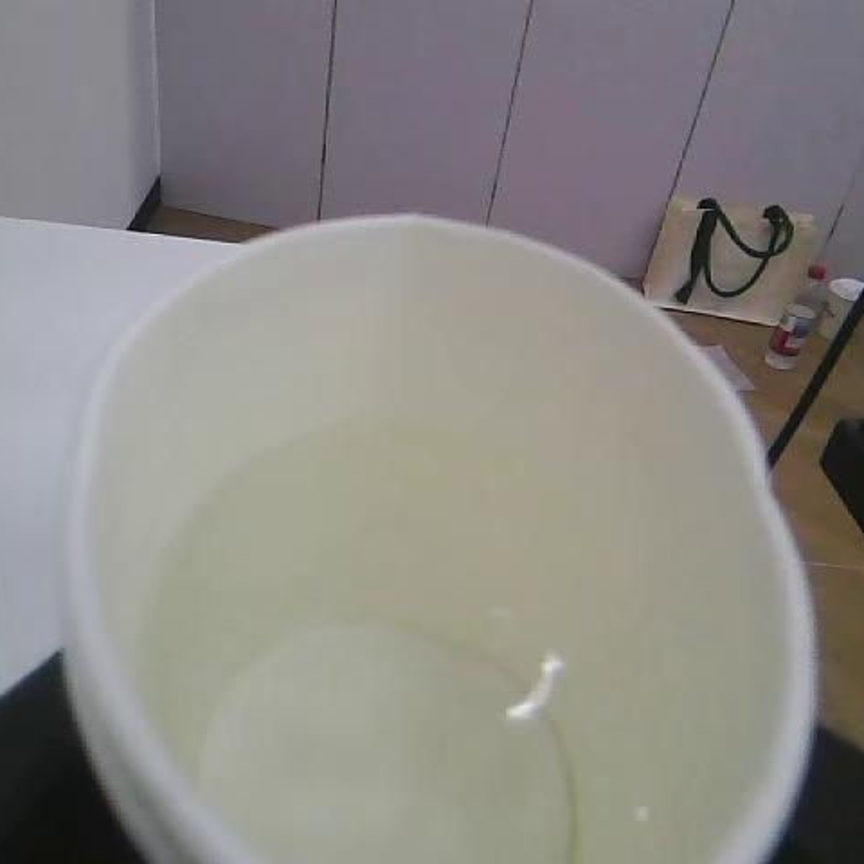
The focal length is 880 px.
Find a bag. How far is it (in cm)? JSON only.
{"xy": [735, 261], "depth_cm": 213.9}
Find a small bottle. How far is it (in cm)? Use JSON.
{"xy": [803, 310], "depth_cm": 212.4}
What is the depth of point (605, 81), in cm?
191.2
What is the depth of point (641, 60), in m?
1.89
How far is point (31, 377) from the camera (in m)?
0.37
